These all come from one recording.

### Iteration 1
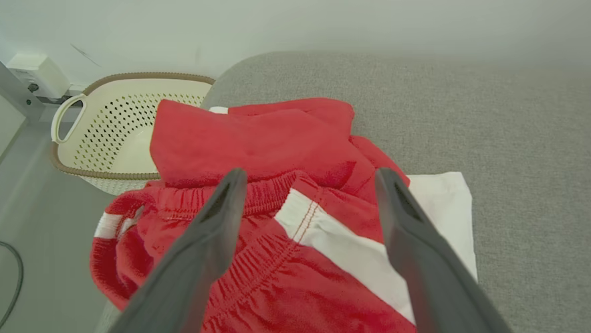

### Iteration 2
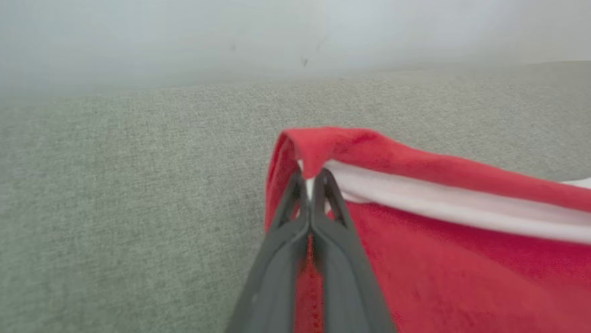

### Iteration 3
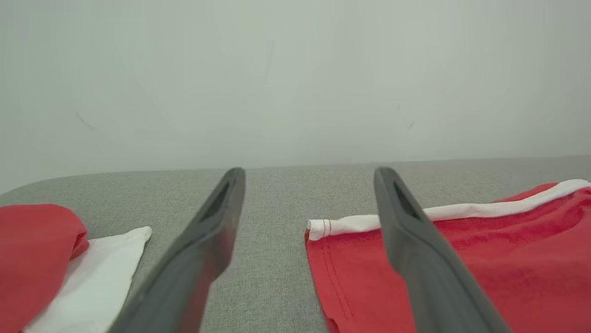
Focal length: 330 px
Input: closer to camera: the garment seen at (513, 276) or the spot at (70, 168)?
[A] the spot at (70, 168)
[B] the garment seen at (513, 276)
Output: B
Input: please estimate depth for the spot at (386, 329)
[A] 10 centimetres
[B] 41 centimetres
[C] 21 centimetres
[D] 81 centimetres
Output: C
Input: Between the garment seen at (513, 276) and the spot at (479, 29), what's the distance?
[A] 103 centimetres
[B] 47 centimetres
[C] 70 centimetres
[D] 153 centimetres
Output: B
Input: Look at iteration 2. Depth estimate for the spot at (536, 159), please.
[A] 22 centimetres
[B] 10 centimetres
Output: A
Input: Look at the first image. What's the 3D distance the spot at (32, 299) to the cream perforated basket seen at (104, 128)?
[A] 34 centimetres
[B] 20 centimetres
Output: A
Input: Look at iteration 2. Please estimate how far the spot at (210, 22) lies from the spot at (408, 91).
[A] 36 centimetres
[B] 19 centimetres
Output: B
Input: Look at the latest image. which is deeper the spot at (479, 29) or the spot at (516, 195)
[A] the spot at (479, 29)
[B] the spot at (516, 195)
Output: A
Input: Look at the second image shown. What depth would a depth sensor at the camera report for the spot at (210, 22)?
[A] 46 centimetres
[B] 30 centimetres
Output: B
